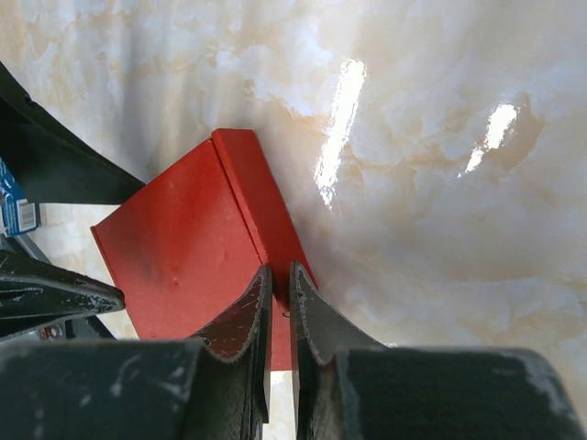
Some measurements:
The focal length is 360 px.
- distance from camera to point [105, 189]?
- 8.8 in from the camera.
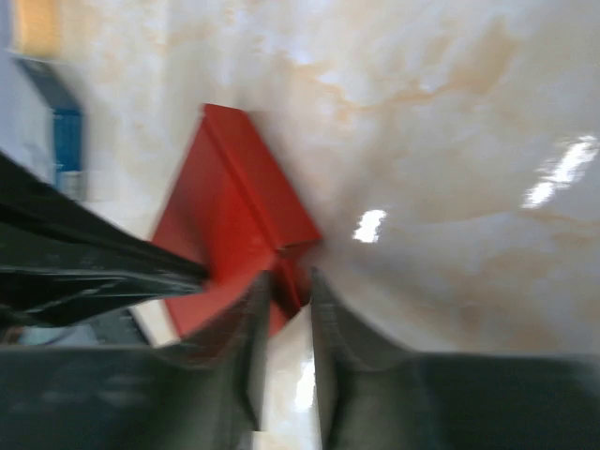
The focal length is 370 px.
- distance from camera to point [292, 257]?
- 6.1 in from the camera.
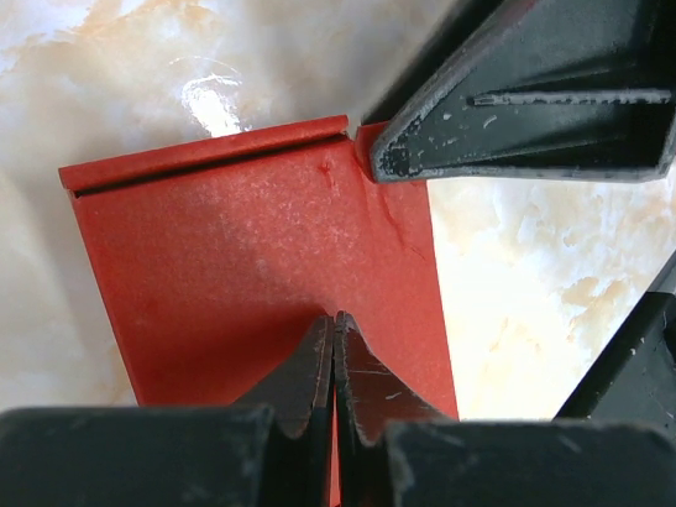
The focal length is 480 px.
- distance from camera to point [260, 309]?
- 5.4 in from the camera.
